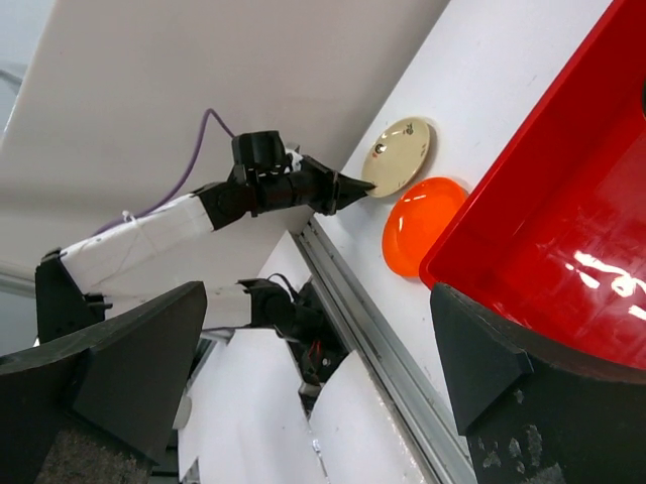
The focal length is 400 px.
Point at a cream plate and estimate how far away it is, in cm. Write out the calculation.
Location: (396, 156)
Opposite edges: (371, 182), (428, 125)
Size in the image = √((428 − 371)² + (182 − 125)²) = 81 px
True size ≈ 13.8 cm
Depth = focal length × true size ÷ size in the image = 400 × 13.8 ÷ 81 = 68.1 cm
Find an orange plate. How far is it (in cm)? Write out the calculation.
Location: (425, 211)
Opposite edges: (389, 268), (445, 177)
Size in the image = √((445 − 389)² + (268 − 177)²) = 107 px
True size ≈ 14.9 cm
Depth = focal length × true size ÷ size in the image = 400 × 14.9 ÷ 107 = 55.7 cm
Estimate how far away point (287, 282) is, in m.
0.80
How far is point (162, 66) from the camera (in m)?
0.69
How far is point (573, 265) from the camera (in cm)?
38.5
